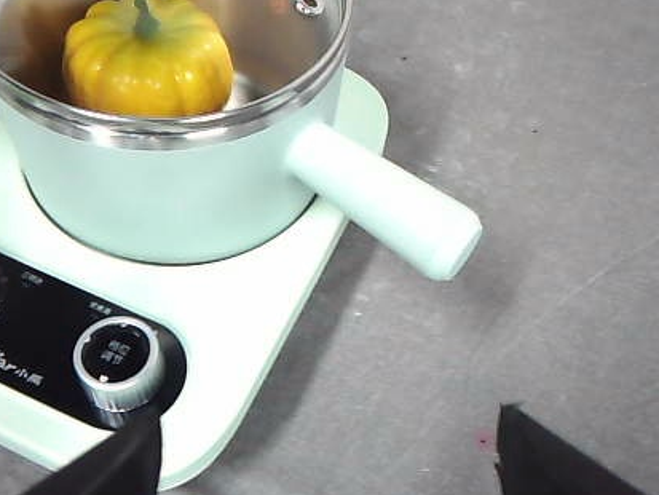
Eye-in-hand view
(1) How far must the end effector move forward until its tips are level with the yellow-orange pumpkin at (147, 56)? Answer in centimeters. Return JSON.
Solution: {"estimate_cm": 23.8}
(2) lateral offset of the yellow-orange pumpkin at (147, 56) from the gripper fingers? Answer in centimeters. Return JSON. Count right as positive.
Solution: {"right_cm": -8.3}
